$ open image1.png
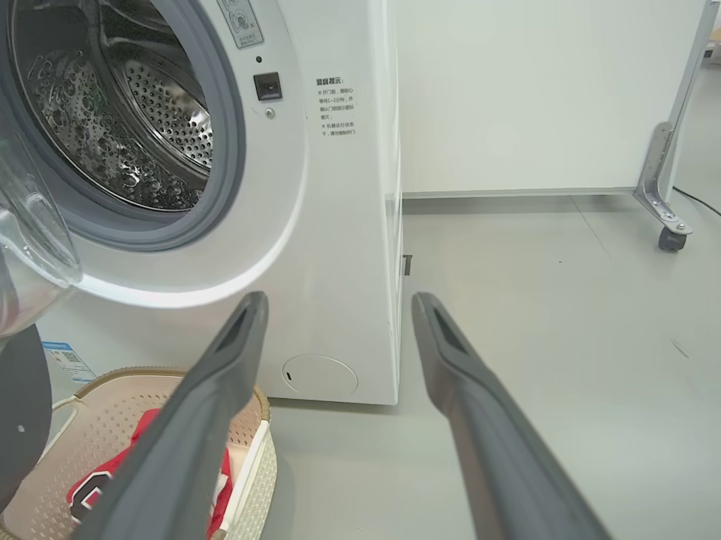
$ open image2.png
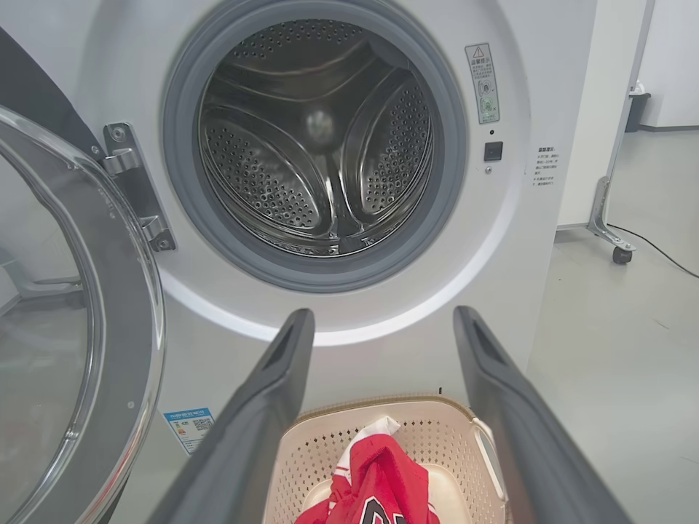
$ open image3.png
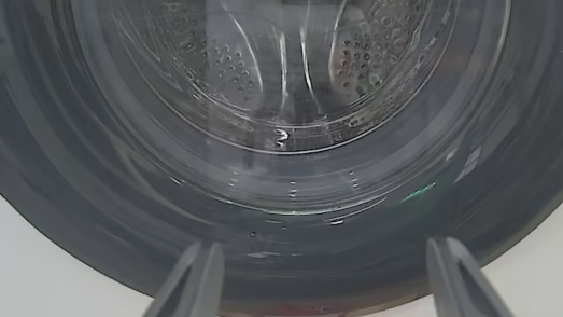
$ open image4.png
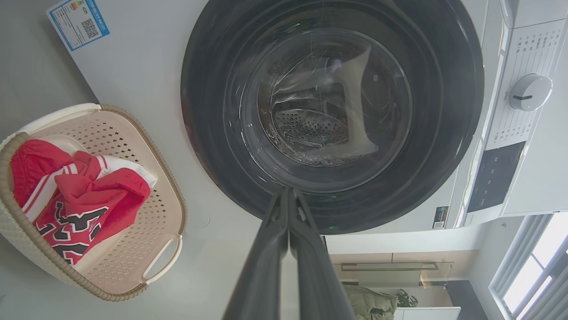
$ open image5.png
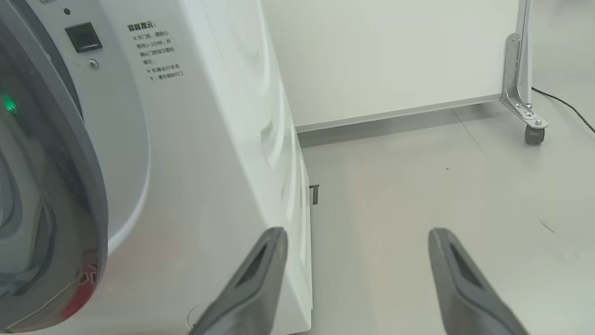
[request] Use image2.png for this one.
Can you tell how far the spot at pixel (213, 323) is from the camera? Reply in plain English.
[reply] The depth is 0.491 m.
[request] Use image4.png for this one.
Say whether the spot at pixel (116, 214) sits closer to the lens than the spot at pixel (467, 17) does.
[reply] No
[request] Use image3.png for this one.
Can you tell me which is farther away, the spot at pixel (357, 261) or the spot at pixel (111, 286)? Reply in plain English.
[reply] The spot at pixel (111, 286) is the farther one.
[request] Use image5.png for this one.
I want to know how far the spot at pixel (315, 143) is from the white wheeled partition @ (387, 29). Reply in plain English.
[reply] approx 0.384 m
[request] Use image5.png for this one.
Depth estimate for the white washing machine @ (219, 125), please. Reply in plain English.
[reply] Around 0.360 m.
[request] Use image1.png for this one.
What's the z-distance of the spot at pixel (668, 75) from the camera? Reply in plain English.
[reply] Its depth is about 0.821 m.
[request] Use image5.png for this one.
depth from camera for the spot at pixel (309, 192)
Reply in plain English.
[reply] I'd say 0.883 m.
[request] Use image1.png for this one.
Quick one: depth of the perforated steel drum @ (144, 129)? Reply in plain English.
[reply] Close to 0.735 m.
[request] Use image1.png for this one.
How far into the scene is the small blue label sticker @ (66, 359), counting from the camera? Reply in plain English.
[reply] Roughly 0.559 m from the viewpoint.
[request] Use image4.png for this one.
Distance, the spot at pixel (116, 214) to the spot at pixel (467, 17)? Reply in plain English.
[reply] About 0.616 m.
